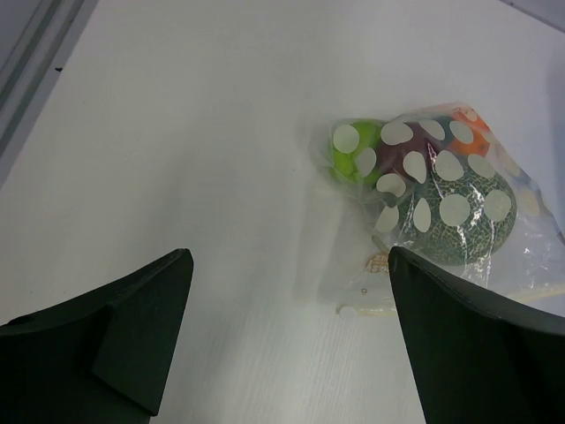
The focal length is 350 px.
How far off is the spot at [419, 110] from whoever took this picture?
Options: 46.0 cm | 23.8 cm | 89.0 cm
46.0 cm
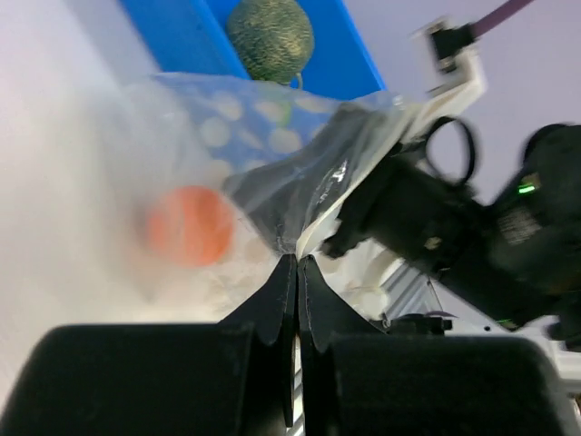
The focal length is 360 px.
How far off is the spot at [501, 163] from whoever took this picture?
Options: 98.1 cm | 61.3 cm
61.3 cm
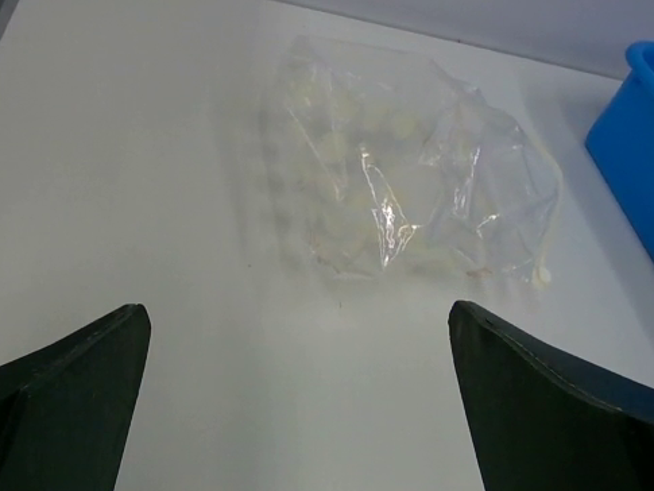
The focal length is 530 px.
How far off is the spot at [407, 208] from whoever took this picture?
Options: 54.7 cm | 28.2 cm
54.7 cm
